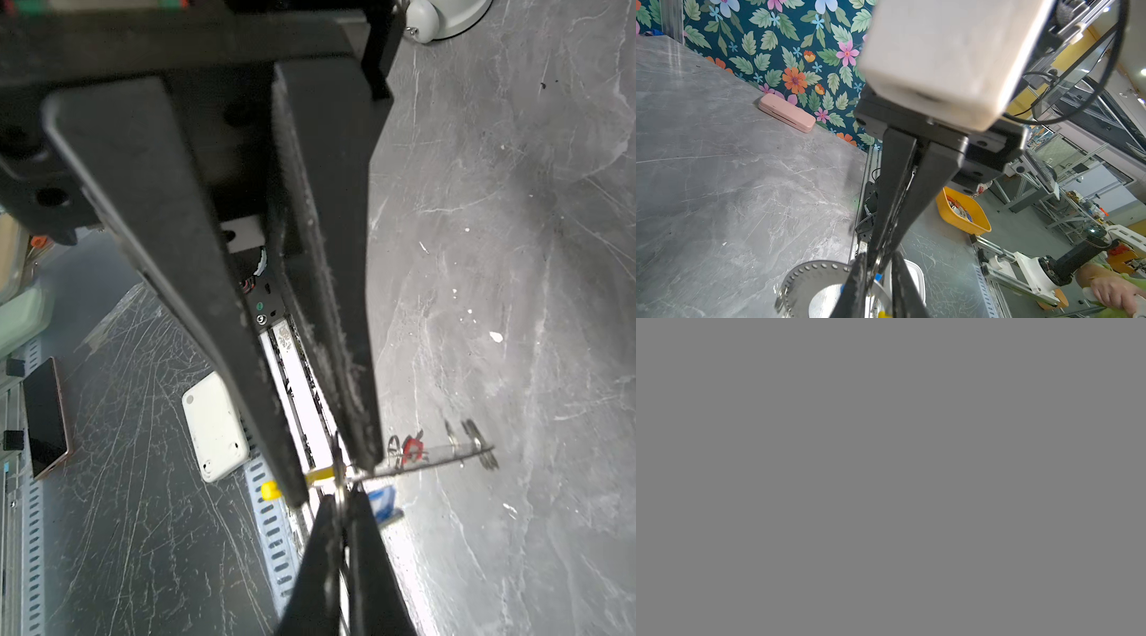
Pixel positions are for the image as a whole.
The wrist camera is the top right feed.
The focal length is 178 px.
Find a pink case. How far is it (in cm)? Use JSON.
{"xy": [786, 112], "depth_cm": 57.3}
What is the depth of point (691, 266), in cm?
26.9
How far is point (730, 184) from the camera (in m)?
0.373
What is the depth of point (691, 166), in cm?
35.2
